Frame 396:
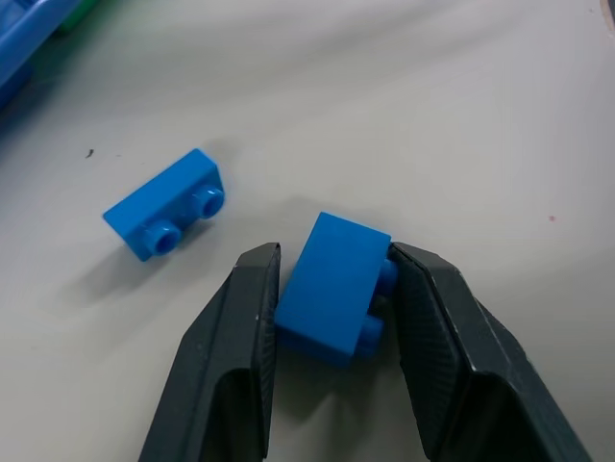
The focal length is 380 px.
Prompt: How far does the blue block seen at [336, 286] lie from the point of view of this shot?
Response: 88 mm

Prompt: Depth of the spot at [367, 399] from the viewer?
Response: 84 mm

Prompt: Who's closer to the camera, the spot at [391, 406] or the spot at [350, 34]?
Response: The spot at [391, 406]

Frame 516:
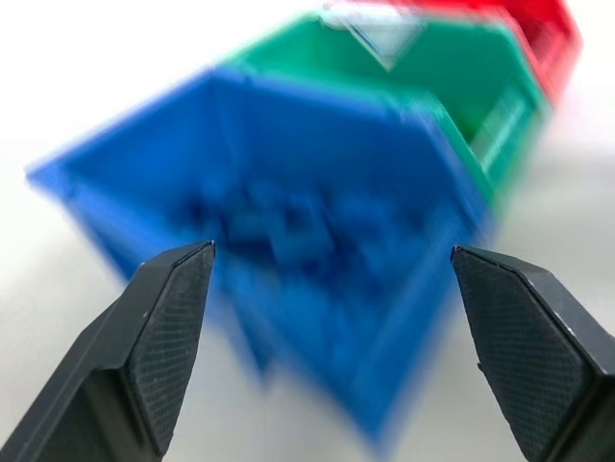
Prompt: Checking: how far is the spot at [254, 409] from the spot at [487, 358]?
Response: 101 mm

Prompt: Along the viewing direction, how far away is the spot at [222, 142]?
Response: 236 mm

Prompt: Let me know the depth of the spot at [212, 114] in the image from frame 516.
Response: 229 mm

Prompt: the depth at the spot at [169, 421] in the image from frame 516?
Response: 70 mm

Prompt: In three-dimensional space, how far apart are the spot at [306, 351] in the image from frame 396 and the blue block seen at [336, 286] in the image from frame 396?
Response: 16 mm

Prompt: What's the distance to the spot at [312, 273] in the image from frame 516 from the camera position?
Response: 193 mm

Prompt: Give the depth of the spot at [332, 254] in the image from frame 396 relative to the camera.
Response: 94 mm

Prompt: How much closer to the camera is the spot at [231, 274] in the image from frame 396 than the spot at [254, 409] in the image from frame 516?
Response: 69 mm

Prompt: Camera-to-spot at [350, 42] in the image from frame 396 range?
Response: 148 mm

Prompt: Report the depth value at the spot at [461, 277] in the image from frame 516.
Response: 94 mm

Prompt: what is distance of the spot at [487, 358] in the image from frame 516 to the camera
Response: 81 mm

